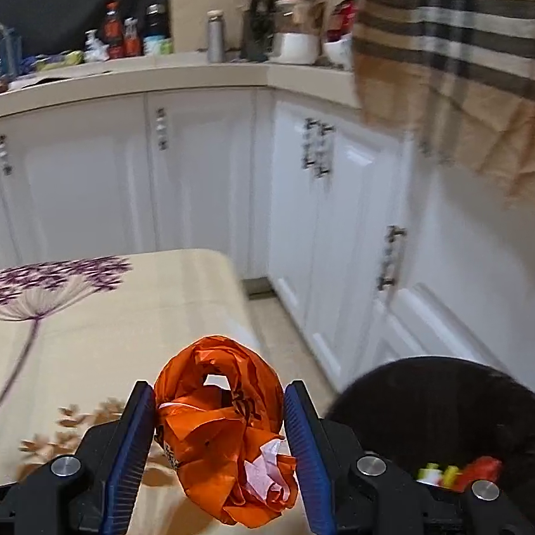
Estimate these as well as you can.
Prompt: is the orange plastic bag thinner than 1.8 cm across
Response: No

